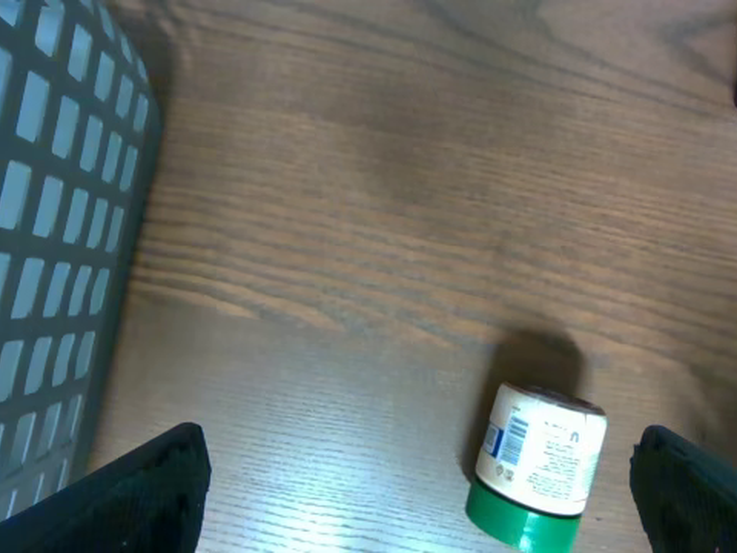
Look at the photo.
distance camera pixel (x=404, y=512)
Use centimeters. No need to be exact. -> 33 centimeters
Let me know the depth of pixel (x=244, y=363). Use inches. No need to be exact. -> 13 inches
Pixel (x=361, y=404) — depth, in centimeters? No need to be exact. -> 34 centimeters
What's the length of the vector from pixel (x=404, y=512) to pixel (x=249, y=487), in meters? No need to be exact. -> 0.10 meters
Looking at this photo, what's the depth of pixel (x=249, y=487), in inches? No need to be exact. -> 13 inches
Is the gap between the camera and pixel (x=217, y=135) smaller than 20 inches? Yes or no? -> yes
